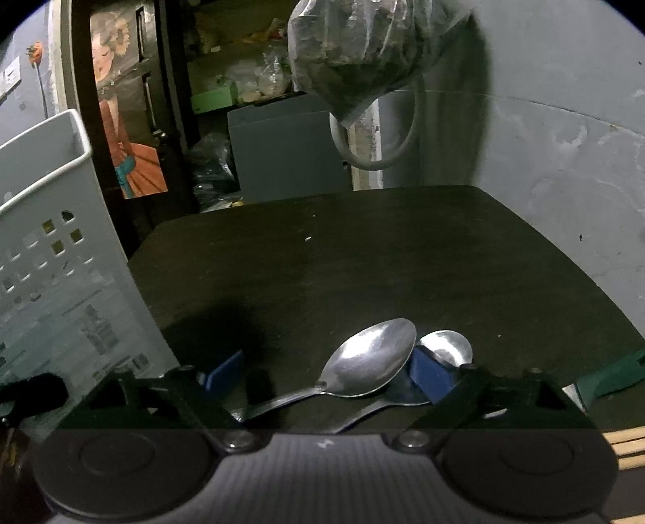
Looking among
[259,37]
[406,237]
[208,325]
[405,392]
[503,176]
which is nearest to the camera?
[405,392]

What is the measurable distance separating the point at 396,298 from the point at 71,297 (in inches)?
7.76

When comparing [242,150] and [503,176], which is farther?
[242,150]

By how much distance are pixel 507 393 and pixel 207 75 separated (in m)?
1.962

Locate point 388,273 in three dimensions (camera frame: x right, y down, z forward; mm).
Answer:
(49, -5, 236)

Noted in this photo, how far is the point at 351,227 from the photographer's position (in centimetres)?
30.8

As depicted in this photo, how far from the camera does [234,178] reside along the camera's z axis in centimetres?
146.0

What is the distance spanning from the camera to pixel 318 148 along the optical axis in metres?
0.929

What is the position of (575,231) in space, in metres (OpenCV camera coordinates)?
(0.241, -0.046, 0.213)

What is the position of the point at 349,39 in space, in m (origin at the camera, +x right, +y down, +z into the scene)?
(0.024, -0.259, 0.246)

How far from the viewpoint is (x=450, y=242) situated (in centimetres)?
26.6

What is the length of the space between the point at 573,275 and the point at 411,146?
0.419 meters

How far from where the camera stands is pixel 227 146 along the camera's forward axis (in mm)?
1477

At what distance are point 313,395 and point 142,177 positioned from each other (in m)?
1.573

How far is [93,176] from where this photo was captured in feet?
0.280

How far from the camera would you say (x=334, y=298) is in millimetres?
218

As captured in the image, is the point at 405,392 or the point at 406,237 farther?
the point at 406,237

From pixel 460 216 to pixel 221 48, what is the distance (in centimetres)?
179.1

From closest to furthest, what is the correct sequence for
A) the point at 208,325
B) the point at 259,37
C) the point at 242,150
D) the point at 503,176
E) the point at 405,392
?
the point at 405,392
the point at 208,325
the point at 503,176
the point at 242,150
the point at 259,37

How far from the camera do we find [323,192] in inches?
40.34

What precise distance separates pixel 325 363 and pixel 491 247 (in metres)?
0.195

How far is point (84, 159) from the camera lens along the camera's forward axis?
3.11 inches

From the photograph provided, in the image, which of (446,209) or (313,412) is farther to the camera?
(446,209)
